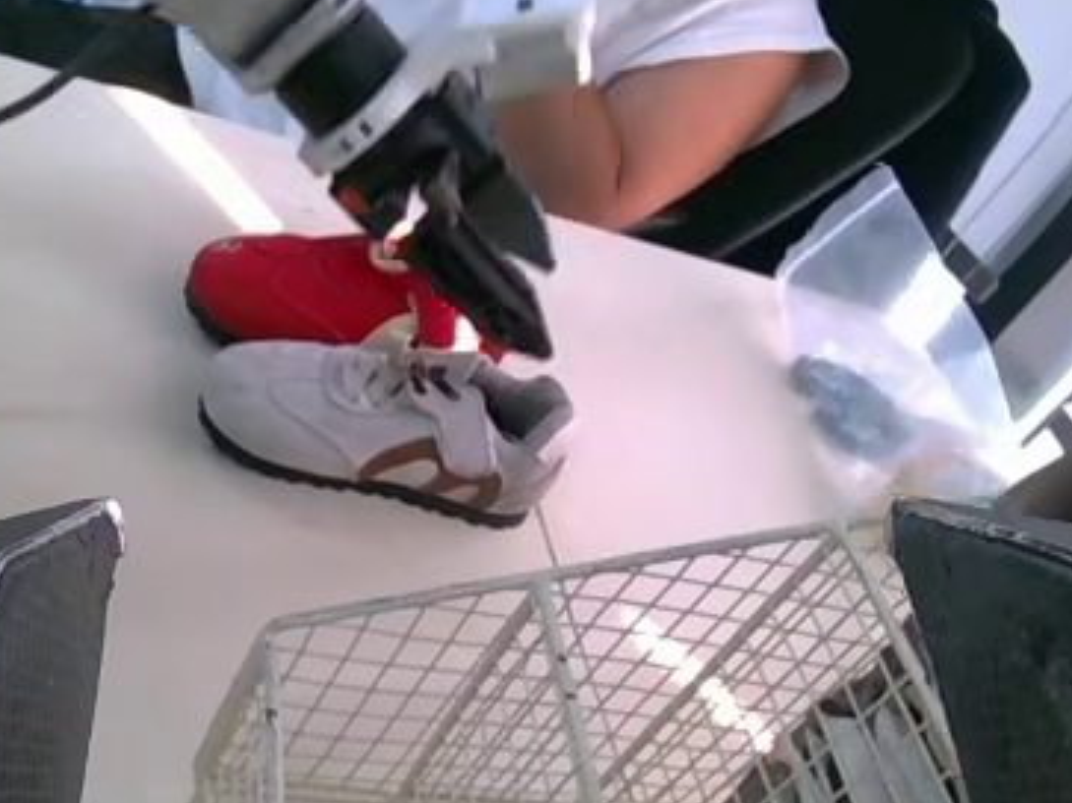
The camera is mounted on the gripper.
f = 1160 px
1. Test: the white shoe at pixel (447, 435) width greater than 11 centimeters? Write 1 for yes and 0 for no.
0
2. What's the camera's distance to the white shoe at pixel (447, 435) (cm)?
48.3
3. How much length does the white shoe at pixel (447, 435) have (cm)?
15.4
